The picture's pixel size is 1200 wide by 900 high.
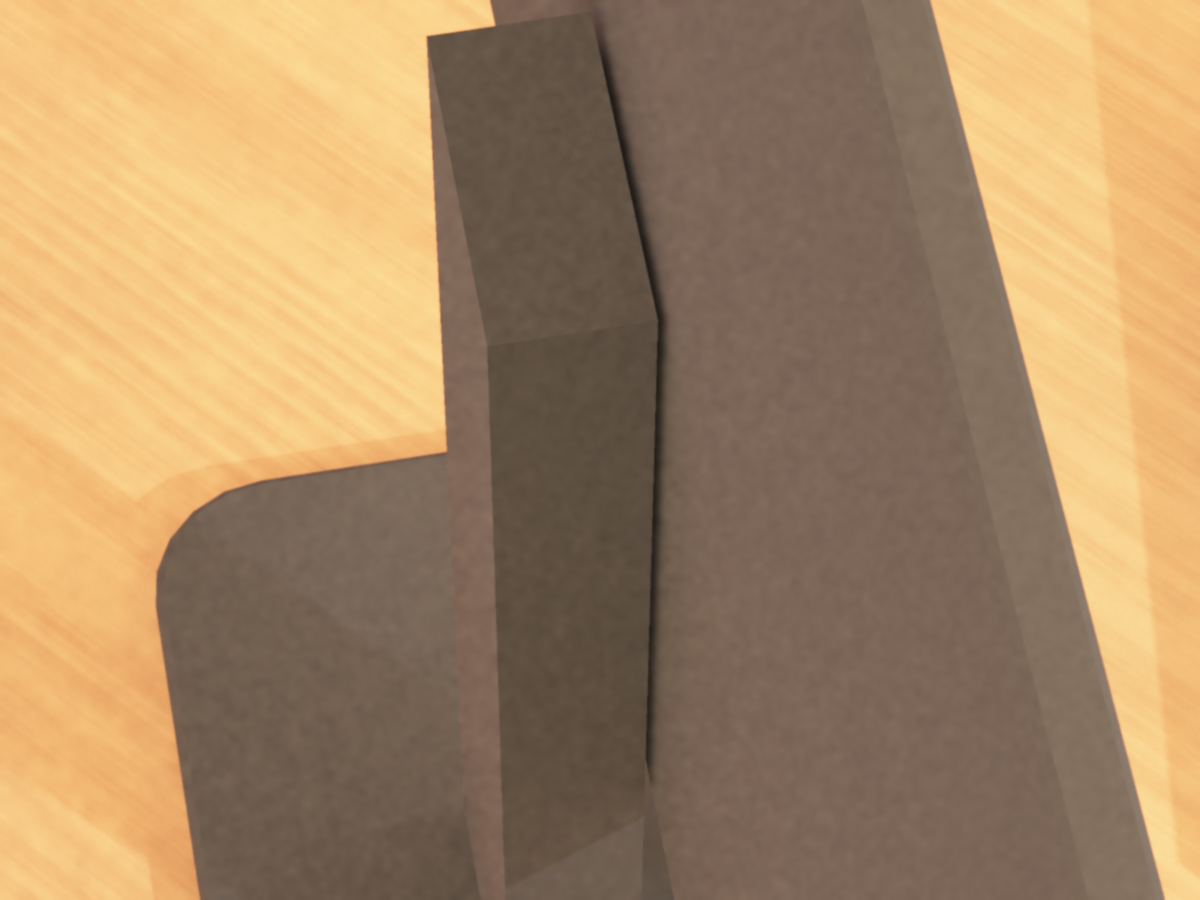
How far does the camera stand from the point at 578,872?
0.85 meters

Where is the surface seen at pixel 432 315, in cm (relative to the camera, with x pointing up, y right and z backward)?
(2.9, -3.6, -101.2)

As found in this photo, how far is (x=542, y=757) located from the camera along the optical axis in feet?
2.63

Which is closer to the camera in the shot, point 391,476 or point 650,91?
point 650,91

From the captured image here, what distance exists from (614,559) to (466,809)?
199mm

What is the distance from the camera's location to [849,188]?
49.5 cm

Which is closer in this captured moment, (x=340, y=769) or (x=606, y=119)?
(x=606, y=119)

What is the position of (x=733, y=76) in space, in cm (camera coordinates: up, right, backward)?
(4.5, 1.6, -57.3)

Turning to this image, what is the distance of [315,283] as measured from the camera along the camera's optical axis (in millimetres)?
1016

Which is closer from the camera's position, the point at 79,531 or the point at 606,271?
the point at 606,271

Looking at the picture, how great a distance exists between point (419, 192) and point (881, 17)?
21.97 inches

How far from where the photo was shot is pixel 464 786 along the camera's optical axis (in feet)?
3.05

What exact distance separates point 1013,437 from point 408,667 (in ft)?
1.70

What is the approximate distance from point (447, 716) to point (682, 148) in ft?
1.10

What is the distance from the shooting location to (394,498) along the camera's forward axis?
3.211ft

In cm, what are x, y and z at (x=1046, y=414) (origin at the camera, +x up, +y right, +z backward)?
(0.7, 9.4, -100.1)

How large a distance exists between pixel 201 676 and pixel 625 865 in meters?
0.14

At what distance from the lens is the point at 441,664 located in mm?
960

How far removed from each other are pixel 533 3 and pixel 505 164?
0.12m

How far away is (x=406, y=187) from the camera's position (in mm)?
1028

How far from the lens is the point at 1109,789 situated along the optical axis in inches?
17.00
